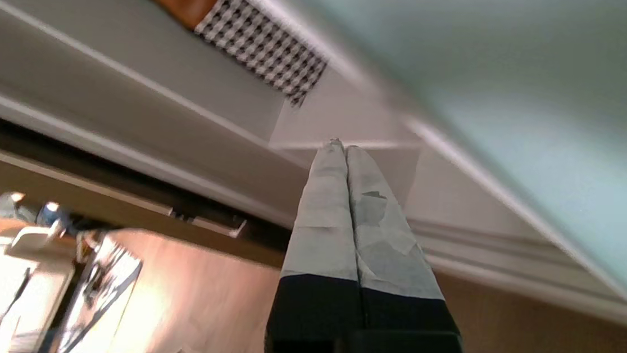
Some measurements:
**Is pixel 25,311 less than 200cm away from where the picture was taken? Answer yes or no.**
No.

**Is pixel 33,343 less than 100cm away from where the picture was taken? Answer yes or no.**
No.

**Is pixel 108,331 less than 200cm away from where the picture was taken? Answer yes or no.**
No.

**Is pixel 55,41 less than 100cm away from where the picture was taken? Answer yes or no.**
Yes.

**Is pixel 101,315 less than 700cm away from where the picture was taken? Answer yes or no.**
Yes.

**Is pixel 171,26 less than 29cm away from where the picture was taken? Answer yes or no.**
No.

